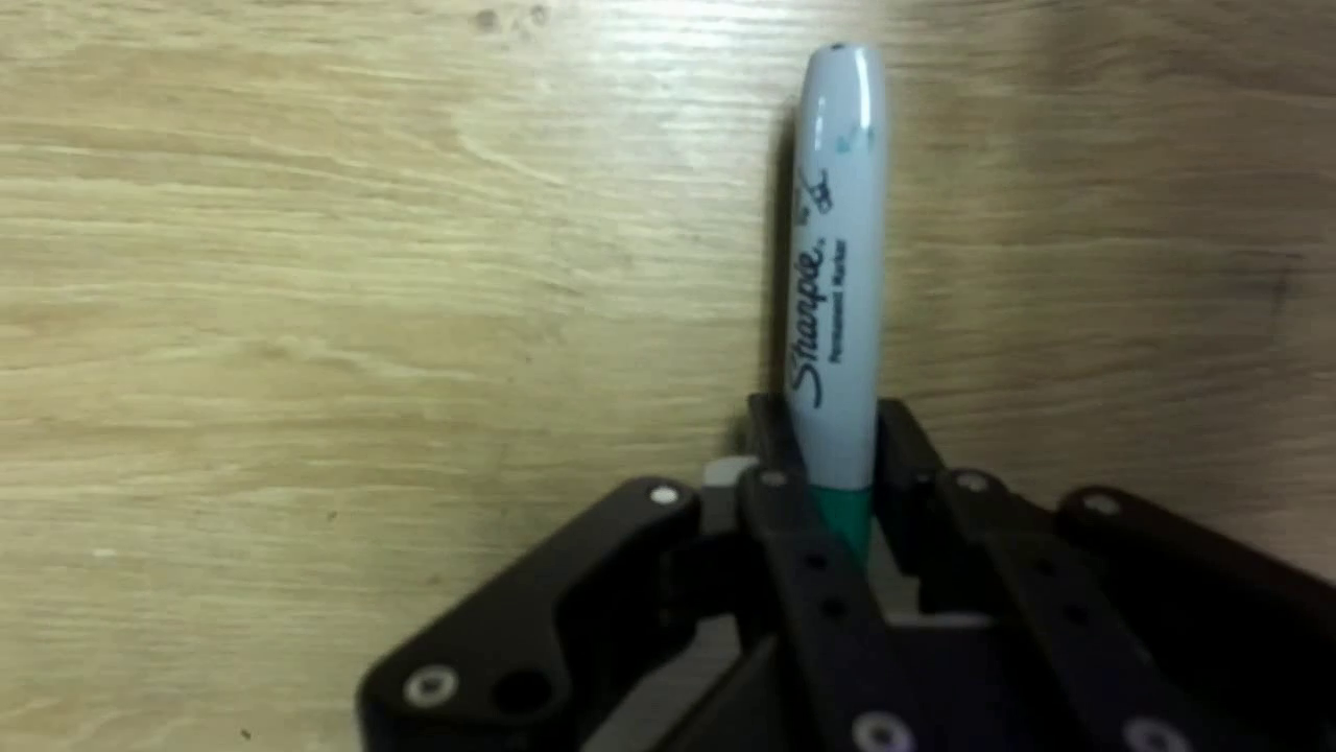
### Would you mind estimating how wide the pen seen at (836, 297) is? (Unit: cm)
1.8 cm

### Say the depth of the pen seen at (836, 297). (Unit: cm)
14.9 cm

